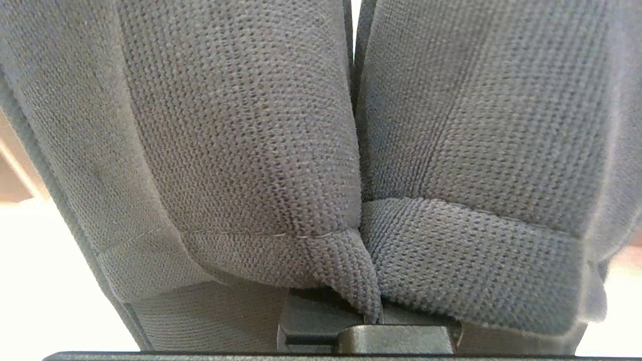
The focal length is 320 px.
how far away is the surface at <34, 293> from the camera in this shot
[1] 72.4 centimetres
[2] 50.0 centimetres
1

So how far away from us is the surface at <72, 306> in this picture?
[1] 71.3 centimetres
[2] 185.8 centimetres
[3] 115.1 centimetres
1

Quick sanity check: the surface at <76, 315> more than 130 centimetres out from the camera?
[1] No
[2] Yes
1

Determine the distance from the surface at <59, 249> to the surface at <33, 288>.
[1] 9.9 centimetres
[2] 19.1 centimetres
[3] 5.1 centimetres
1

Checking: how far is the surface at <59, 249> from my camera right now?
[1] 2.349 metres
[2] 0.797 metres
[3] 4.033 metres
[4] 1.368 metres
2

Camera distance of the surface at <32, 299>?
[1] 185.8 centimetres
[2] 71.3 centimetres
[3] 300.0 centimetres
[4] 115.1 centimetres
2

